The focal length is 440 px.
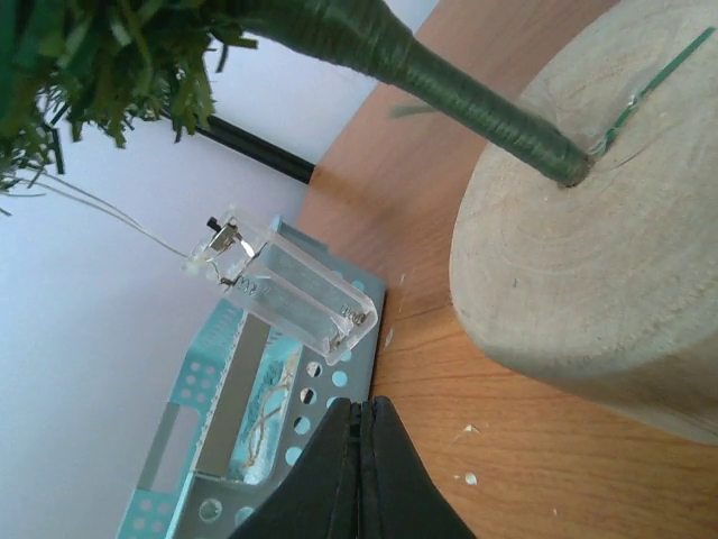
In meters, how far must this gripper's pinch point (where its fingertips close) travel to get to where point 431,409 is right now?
0.107

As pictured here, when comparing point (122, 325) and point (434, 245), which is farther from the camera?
point (122, 325)

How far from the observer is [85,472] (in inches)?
22.27

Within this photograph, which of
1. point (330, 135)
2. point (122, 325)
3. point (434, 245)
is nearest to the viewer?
point (434, 245)

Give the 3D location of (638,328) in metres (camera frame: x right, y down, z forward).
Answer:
(0.045, 0.010, 0.069)

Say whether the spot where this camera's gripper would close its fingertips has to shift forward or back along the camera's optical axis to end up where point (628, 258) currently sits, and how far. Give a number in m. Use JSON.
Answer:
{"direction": "back", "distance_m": 0.020}

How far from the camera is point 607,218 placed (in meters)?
0.083

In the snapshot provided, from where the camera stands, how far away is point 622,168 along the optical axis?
3.33 inches

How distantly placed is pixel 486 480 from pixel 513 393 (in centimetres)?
3.1

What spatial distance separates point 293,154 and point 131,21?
2.523 feet

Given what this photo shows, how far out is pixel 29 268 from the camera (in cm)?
60.2

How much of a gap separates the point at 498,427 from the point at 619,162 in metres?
0.103

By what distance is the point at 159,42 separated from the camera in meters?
0.068

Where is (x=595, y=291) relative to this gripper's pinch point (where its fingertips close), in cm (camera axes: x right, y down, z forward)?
(4.2, -2.8, -1.6)

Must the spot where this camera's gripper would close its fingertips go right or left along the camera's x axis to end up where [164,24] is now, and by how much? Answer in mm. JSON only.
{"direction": "left", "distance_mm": 31}

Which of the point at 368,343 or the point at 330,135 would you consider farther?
the point at 330,135

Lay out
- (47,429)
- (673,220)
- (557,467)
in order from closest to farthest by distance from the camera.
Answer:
(673,220) < (557,467) < (47,429)

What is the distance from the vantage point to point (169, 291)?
67.6 cm

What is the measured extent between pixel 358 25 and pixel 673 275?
0.210ft

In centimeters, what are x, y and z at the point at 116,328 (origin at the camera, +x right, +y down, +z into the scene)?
(-35.0, 8.8, 62.8)

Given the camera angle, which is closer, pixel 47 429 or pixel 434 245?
pixel 434 245

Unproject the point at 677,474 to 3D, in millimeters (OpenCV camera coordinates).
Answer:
(73, 48, 100)

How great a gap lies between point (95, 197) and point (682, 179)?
75.1 cm

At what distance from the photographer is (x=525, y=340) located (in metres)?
0.090

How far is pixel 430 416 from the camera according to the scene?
192 millimetres

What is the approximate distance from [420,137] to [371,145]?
5.25 inches

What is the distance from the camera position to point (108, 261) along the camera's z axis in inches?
25.55
